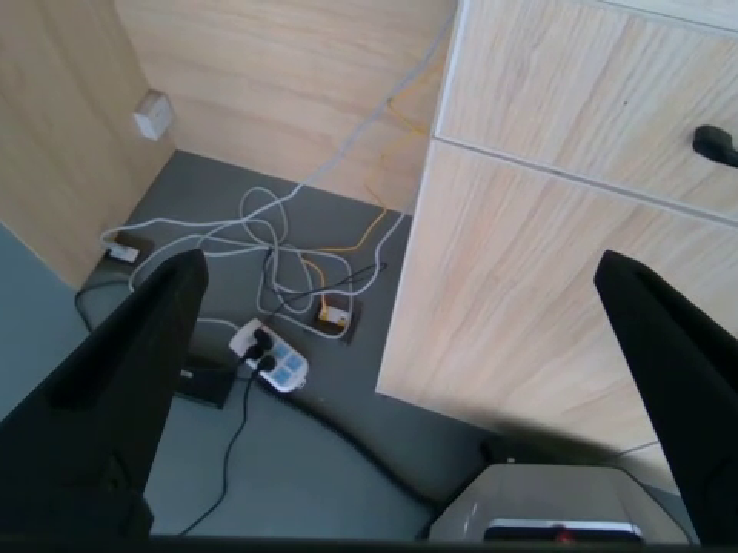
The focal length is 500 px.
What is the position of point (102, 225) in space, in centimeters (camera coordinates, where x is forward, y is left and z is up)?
(111.7, 58.2, 11.2)

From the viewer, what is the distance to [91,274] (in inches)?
44.45

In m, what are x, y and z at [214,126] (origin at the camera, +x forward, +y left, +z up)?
(1.168, 0.350, 0.340)

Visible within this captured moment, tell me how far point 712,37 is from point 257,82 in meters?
0.88

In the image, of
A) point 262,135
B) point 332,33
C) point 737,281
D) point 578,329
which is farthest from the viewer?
point 262,135

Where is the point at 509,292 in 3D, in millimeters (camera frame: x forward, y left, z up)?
(542, -150, -18)

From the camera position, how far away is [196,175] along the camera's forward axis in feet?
4.08

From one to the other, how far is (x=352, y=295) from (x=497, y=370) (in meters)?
0.47

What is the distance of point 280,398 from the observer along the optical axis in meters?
1.04

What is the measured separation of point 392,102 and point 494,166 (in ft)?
2.01

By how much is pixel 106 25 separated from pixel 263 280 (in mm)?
572

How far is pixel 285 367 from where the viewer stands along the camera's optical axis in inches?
41.15

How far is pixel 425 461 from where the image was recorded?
1.00m

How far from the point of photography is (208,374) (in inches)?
40.63

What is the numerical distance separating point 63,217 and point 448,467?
35.62 inches

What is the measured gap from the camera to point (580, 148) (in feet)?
1.17

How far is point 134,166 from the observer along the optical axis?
115.3cm

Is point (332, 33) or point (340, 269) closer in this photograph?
point (332, 33)

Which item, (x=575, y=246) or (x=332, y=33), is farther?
(x=332, y=33)

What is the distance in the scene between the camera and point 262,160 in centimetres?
121.8

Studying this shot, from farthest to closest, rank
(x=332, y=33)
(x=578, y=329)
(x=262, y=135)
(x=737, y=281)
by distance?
(x=262, y=135) > (x=332, y=33) > (x=578, y=329) > (x=737, y=281)

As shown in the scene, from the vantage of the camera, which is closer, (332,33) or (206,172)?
(332,33)

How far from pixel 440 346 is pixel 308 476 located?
0.45 m
